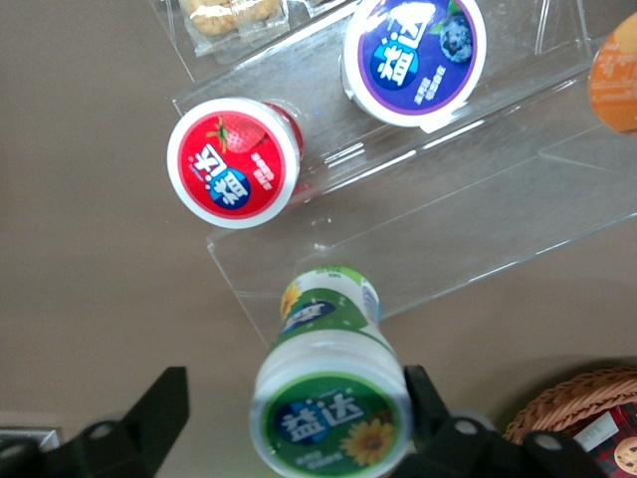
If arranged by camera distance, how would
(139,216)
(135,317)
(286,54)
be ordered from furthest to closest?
(135,317) > (139,216) > (286,54)

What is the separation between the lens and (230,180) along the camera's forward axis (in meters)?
0.162

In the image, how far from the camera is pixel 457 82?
0.487 feet

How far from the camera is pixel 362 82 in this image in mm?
149

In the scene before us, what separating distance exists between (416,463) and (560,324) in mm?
366

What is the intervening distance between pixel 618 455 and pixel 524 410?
0.088 m

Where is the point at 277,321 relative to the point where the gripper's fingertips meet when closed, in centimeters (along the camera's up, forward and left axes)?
(0.8, 5.7, 1.5)

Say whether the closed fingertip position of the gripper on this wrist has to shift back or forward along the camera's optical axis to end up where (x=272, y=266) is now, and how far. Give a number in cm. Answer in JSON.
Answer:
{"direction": "forward", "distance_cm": 4.6}

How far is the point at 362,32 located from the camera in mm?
143

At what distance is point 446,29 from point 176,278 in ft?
1.020

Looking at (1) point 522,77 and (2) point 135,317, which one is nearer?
(1) point 522,77

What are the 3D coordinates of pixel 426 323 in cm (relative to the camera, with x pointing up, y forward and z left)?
(-8.2, 37.4, -10.1)

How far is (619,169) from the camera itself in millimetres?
181

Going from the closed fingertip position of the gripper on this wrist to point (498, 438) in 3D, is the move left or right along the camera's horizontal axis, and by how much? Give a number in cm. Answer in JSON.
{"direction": "right", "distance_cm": 5.5}

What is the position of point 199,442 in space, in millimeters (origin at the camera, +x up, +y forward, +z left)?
(-228, 426, 138)

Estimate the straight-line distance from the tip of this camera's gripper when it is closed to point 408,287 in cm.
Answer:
8.0

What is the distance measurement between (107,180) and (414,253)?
279 mm

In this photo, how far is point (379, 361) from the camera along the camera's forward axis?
0.122m

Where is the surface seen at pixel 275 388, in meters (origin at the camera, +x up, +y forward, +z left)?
(-0.047, 0.121, 0.015)

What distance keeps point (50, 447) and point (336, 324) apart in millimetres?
463

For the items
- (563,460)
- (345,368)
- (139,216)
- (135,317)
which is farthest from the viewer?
(135,317)

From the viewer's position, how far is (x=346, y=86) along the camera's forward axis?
157 mm

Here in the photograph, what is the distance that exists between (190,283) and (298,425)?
269mm

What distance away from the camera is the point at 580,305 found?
0.365 m

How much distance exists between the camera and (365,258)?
0.202 meters

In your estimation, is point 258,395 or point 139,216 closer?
point 258,395

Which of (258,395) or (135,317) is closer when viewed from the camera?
(258,395)
